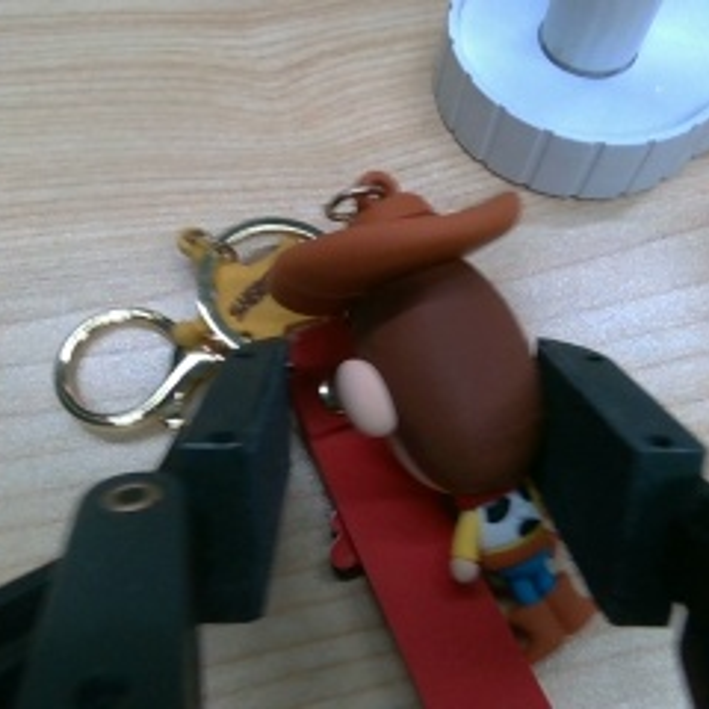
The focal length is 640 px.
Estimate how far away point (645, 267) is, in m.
0.126
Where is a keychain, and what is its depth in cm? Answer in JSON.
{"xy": [240, 317], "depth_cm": 10.7}
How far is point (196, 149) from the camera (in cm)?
13.3
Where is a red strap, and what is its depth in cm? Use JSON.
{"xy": [468, 666], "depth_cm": 8.0}
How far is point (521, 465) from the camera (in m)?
0.083
